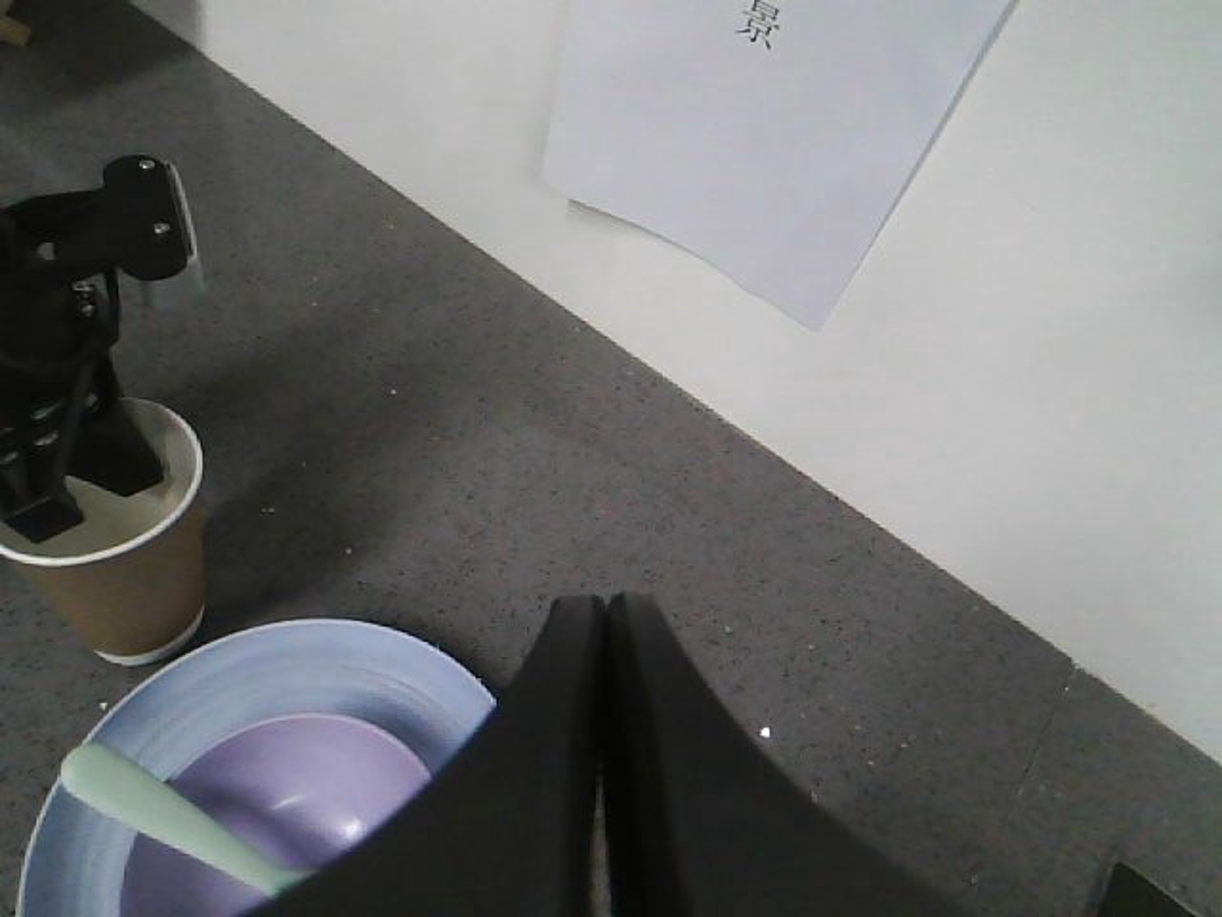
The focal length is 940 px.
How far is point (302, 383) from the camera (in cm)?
63.6
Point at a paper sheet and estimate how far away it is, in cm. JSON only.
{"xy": [757, 132], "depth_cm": 53.6}
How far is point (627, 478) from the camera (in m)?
0.637
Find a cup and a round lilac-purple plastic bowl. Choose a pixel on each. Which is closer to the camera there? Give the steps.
Cup: pixel (121, 574), depth ≈ 40.4 cm
Round lilac-purple plastic bowl: pixel (302, 784), depth ≈ 45.0 cm
Comparison: 40.4 < 45.0
Answer: cup
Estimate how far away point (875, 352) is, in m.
0.578
